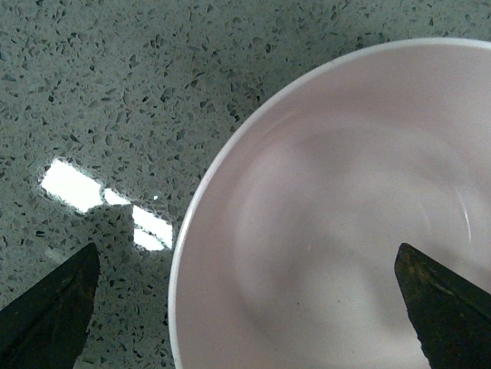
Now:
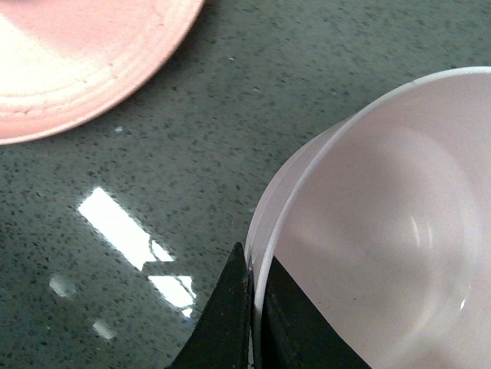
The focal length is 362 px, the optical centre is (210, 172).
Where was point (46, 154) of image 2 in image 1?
out of view
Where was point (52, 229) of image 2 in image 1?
out of view
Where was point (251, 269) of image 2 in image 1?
on the gripper
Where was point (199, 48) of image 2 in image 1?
out of view
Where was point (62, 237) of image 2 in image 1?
out of view
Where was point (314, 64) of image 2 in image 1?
out of view
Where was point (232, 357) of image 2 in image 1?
on the gripper
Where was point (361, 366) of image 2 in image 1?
on the gripper
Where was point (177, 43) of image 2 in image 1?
out of view
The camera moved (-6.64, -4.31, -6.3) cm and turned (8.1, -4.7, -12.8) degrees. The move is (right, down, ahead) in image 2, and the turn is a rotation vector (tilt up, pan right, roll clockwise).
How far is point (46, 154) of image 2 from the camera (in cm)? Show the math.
In image 1: out of view, so can't triangulate
Depth ≈ 19.8 cm
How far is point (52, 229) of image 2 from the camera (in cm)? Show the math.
In image 1: out of view, so can't triangulate
Depth ≈ 19.3 cm
